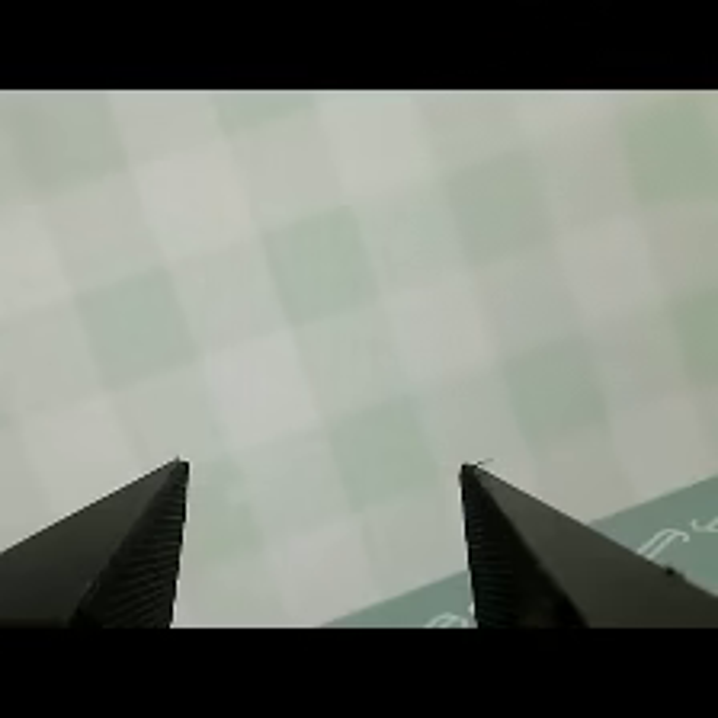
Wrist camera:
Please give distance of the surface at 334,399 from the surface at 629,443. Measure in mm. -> 127 mm.
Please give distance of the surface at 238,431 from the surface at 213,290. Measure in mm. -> 57 mm.
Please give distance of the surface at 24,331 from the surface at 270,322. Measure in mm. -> 95 mm.
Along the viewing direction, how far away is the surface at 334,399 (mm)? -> 312 mm.
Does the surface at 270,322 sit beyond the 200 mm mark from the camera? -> Yep.
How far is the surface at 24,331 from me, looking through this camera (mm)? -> 298 mm.
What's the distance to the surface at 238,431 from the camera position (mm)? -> 308 mm.
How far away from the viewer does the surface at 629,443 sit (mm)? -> 326 mm.
